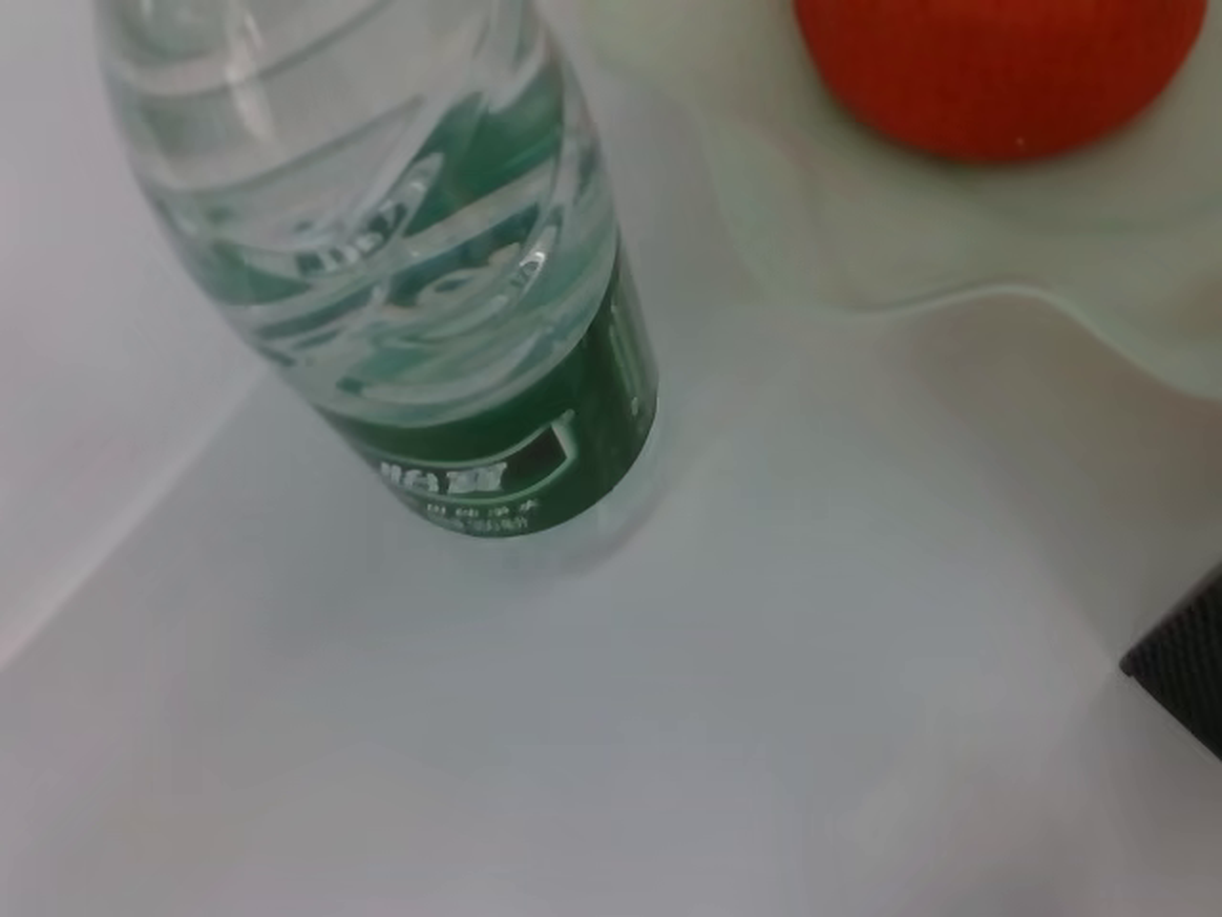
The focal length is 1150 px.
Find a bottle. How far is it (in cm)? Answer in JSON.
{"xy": [371, 172], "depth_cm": 13.0}
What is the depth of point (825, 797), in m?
0.218
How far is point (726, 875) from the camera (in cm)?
21.5
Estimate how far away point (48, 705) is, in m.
0.247
